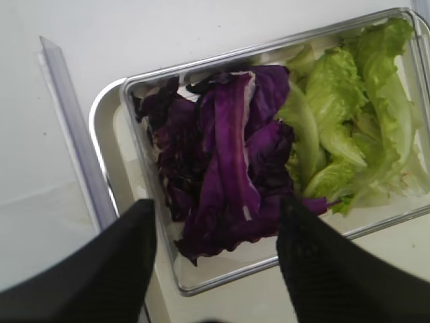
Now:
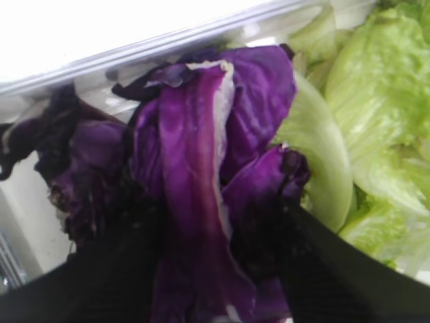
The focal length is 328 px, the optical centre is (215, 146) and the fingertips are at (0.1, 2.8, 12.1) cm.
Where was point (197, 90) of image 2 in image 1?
[236, 85]
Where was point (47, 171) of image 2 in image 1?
[154, 124]
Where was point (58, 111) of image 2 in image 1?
[167, 90]
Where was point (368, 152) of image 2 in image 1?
[329, 125]
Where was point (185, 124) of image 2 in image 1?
[228, 102]
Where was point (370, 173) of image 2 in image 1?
[331, 139]
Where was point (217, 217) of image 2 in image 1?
[242, 152]
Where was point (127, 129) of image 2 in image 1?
[197, 106]
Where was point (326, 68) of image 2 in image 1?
[306, 78]
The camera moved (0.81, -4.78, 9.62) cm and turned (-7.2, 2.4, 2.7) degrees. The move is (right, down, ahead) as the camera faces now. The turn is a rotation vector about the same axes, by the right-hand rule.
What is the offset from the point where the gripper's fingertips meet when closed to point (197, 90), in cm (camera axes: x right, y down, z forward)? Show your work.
In image 1: (236, 85)
Lens distortion: small
With the camera's turn undone = (236, 85) rotated by (7.2, -2.4, -2.7) degrees = (219, 41)
Disparity in y = 41 − 90 = -49 px
Pixels from centre = 41 − 146 = -105 px
Depth = (focal length × move down − pixels from centre × move ahead) / disparity = (328 × (-4.78) − (-105) × 9.62) / (-49) = (-1567.84 − (-1010.1)) / (-49) = -557.74 / (-49) = 11.4 cm
Right of the camera = (x − centre x) × depth / focal length = (197 − 215) × 11.4 / 328 = -0.6 cm
Down from the camera = (y − centre y) × depth / focal length = (90 − 146) × 11.4 / 328 = -1.9 cm
From the fingertips = (right, down, depth) − fingertips = (-0.6, -1.9, 11.4) − (0.1, 2.8, 12.1) = (-0.7, -4.7, -0.7) cm
Between the fingers? no
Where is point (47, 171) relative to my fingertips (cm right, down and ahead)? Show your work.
In image 1: (154, 124)
Lens distortion: small
With the camera's turn undone = (154, 124) rotated by (7.2, -2.4, -2.7) degrees = (137, 85)
Disparity in x = 137 − 47 = 90 px
Pixels from centre = 137 − 215 = -78 px
Depth = (focal length × move right − pixels from centre × move ahead) / disparity = (328 × 0.81 − (-78) × 9.62) / 90 = (265.68 − (-750.36)) / 90 = 1016.04 / 90 = 11.3 cm
Right of the camera = (x − centre x) × depth / focal length = (47 − 215) × 11.3 / 328 = -5.8 cm
Down from the camera = (y − centre y) × depth / focal length = (171 − 146) × 11.3 / 328 = 0.9 cm
From the fingertips = (right, down, depth) − fingertips = (-5.8, 0.9, 11.3) − (0.1, 2.8, 12.1) = (-5.9, -1.9, -0.8) cm
Between the fingers? no
